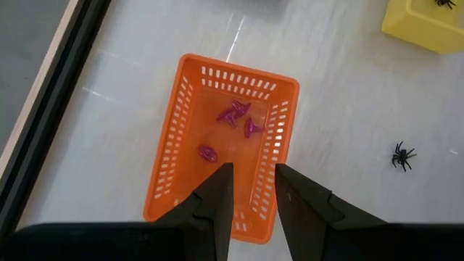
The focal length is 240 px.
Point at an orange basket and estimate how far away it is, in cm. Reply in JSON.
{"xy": [174, 145], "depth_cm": 23.5}
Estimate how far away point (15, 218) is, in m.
0.240
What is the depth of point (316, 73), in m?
0.281
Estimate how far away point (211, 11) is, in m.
0.277
